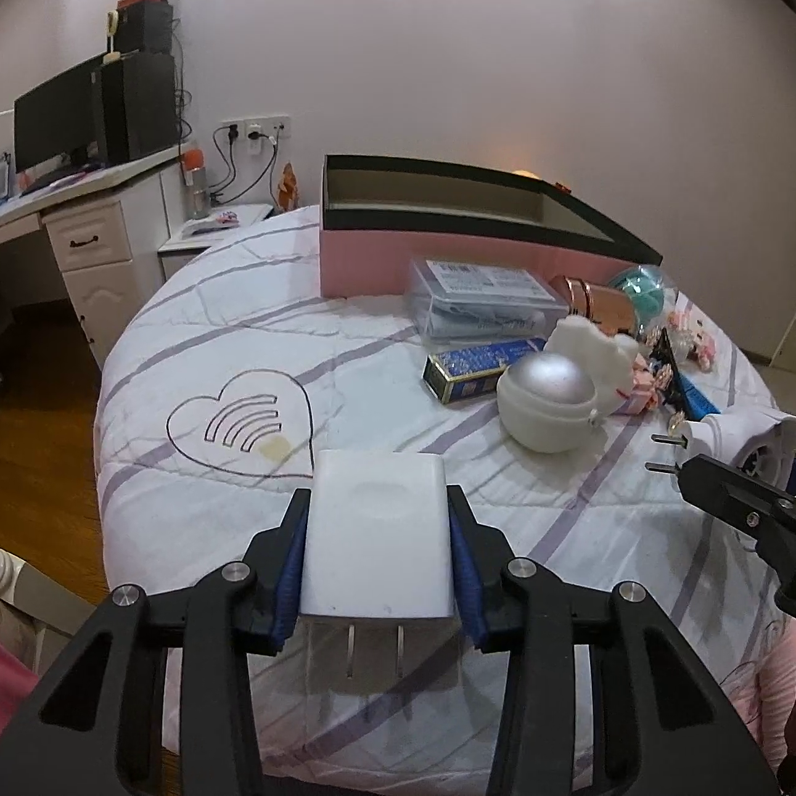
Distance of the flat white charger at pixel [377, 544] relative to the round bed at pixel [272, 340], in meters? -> Best guess: 0.137 meters.
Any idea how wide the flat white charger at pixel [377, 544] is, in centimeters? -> 3.7 centimeters, roughly.
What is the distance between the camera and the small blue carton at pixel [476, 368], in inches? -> The depth is 6.9 inches.
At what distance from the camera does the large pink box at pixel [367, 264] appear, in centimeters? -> It's 22.5 centimeters away.
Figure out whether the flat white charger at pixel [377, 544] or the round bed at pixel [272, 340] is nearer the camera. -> That's the flat white charger.
